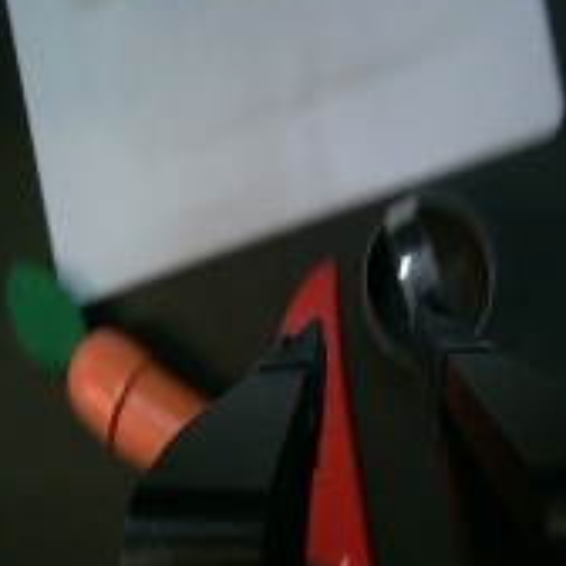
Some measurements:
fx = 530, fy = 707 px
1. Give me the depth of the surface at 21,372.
32.9 centimeters.
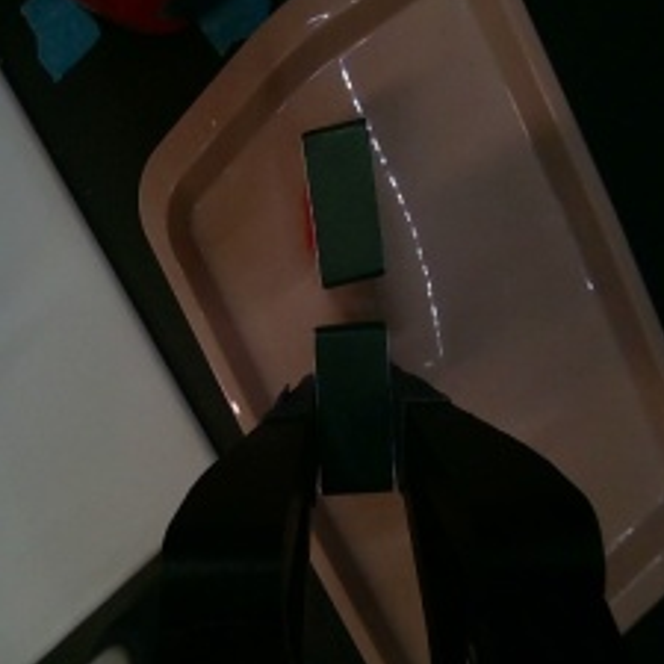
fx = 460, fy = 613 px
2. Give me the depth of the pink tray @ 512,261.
18.4 centimeters.
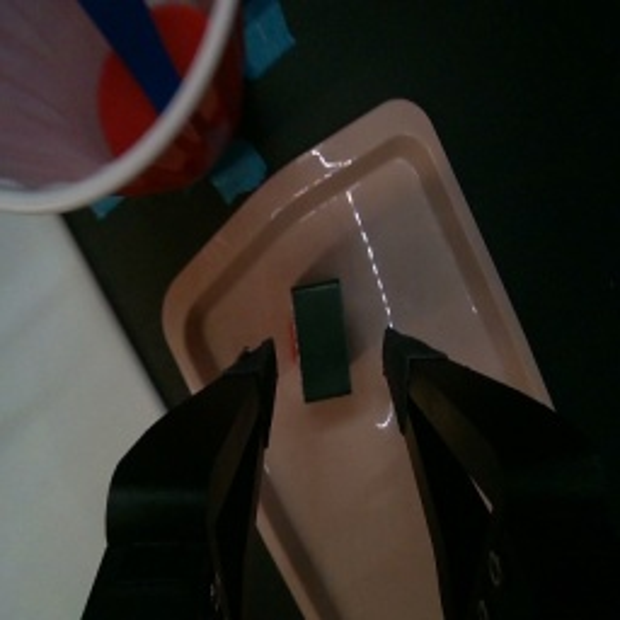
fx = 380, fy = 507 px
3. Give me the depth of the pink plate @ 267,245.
21.2 centimeters.
